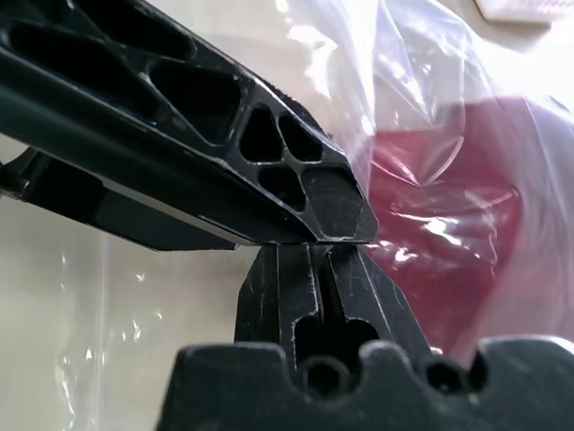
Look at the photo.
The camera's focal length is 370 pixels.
<question>Is the point at (205, 418) further away from the camera than the point at (61, 330)? (Y/N)</question>
<answer>N.</answer>
<question>Is the point at (339, 266) further away from the camera than the point at (521, 28)? (Y/N)</question>
<answer>N.</answer>
<question>Is the point at (549, 22) further away from the camera than the point at (237, 323)? (Y/N)</question>
<answer>Y.</answer>
<question>Can you tell if the point at (309, 161) is more than 20 cm away from the camera? (Y/N)</question>
<answer>N.</answer>
<question>In the actual world, the point at (309, 161) is how far from the point at (237, 323) in centimetres? Roughly is fine. Digits only.</question>
<answer>3</answer>
